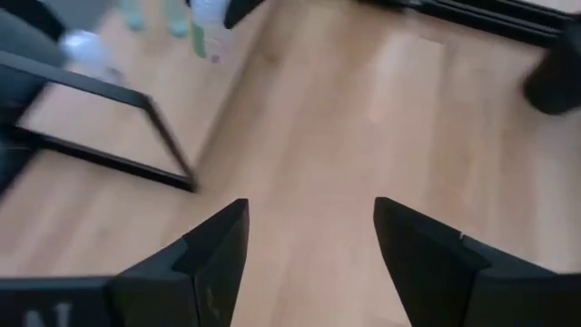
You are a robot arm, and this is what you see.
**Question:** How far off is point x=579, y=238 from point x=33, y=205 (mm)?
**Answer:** 657 millimetres

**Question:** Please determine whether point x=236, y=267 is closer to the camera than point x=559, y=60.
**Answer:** yes

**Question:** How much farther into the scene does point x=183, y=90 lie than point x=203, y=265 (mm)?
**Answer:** 290 millimetres

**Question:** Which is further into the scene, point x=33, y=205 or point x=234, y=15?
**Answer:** point x=33, y=205

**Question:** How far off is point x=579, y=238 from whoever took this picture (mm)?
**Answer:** 362 millimetres

